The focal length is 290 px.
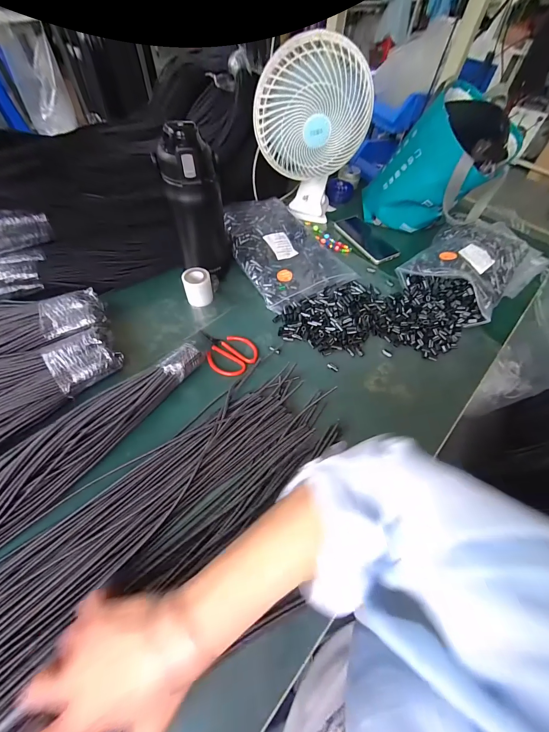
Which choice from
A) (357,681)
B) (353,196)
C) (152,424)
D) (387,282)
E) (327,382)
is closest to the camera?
(357,681)

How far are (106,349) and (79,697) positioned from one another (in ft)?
1.20

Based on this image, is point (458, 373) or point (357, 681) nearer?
point (357, 681)

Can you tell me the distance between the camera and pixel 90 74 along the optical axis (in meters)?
1.48

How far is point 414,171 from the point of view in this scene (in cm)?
60.7

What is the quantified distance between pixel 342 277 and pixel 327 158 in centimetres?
22.5

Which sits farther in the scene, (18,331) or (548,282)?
(548,282)

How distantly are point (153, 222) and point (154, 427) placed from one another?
0.40 metres

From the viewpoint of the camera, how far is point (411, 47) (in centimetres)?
64.9

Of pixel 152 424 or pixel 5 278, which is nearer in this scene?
pixel 152 424

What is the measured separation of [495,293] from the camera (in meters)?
0.54

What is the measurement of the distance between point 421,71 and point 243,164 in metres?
0.47

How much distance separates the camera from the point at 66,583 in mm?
305

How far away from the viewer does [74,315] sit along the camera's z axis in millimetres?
466

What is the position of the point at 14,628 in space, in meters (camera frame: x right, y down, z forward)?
(-0.250, 0.253, 0.288)

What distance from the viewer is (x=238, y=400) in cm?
42.3

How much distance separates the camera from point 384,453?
23.6cm

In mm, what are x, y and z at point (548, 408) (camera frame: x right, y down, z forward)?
(985, 152, 1007)

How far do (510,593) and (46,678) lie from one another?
35.2 centimetres

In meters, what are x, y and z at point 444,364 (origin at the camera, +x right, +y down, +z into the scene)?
(0.295, -0.003, 0.492)

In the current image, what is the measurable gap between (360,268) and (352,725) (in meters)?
0.64

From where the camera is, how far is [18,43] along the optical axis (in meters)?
1.73

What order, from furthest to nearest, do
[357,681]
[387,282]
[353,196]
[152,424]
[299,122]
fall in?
[353,196] → [387,282] → [299,122] → [152,424] → [357,681]
